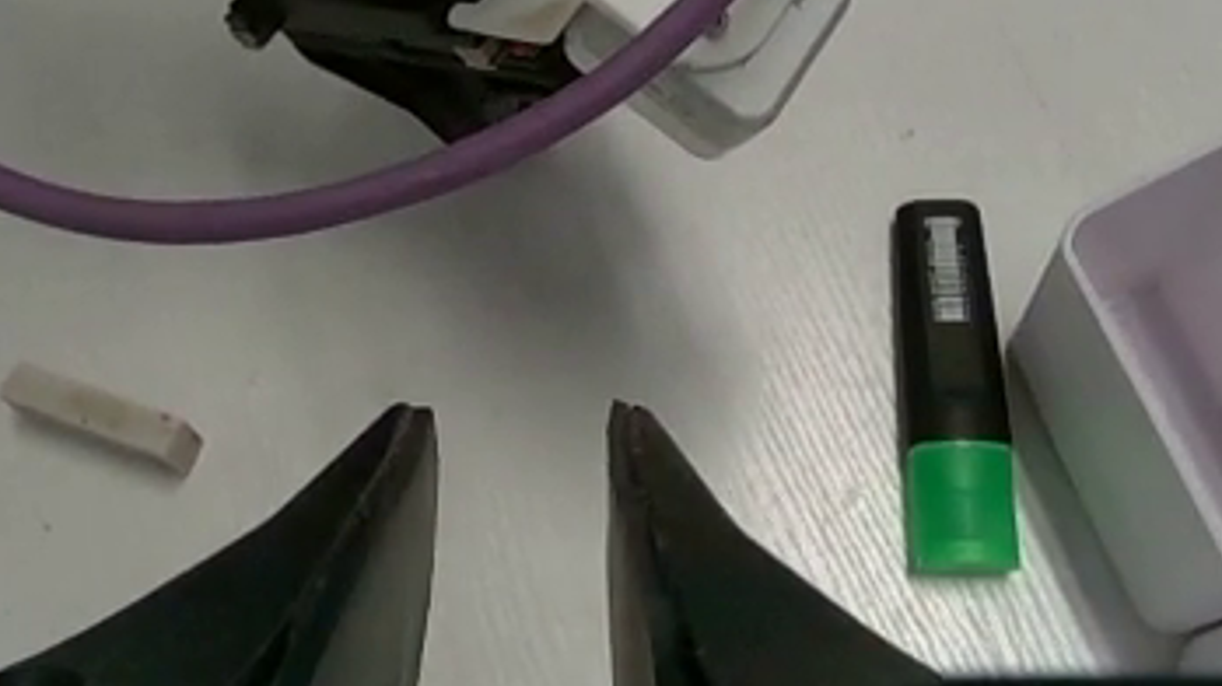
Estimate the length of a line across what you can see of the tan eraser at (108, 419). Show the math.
Physical size ≈ 5.8 cm
Edge pixels: (7, 380), (197, 453)
Size in the image = sqrt((197 - 7)^2 + (453 - 380)^2) = 204 px
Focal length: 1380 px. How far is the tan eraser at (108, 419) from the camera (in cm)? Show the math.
Depth = focal length * physical size / size in the image = 1380 * 5.8 / 204 = 39.2 cm
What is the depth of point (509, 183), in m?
0.41
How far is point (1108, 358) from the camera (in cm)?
31.4
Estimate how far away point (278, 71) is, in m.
0.44
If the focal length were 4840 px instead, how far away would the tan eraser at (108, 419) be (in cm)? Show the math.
Depth = focal length * physical size / size in the image = 4840 * 5.8 / 204 = 137.6 cm
